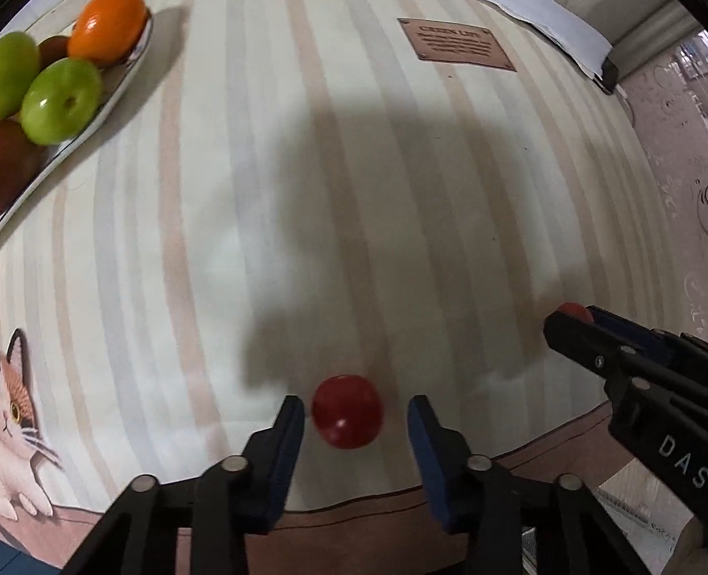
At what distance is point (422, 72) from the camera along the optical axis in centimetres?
15.4

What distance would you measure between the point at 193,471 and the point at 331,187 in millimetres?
156

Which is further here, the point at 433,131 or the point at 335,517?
the point at 433,131

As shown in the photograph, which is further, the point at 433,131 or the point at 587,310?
the point at 433,131

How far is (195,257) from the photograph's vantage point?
134 mm

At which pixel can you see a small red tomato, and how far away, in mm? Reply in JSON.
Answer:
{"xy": [347, 410], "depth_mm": 117}

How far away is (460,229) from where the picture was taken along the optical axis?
5.77 inches

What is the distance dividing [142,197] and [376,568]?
24.2cm

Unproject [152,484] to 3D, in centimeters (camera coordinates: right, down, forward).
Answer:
(-5.6, 5.3, 6.1)

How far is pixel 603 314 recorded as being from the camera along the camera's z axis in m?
0.122

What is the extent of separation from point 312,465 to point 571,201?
0.683ft

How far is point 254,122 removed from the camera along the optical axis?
0.468 feet

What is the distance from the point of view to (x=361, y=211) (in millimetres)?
143

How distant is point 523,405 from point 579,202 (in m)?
0.129

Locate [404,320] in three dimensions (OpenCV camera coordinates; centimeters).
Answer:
(2.3, 1.5, 14.0)

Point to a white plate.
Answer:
(71, 143)

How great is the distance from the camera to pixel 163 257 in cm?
13.3

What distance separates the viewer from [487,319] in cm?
14.4
